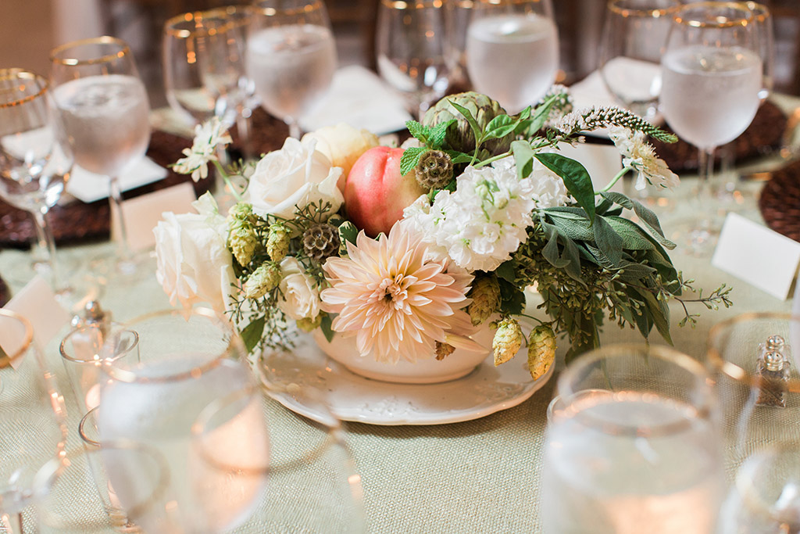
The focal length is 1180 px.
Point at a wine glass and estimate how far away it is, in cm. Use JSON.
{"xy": [103, 116], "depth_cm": 115.0}
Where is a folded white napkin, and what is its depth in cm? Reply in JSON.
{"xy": [359, 103], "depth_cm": 144.0}
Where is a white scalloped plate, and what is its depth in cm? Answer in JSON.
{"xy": [401, 397], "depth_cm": 94.5}
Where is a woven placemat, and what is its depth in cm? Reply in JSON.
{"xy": [742, 145], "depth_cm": 130.0}
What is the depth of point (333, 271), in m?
0.90
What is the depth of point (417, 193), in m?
0.91
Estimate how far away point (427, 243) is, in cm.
88.3
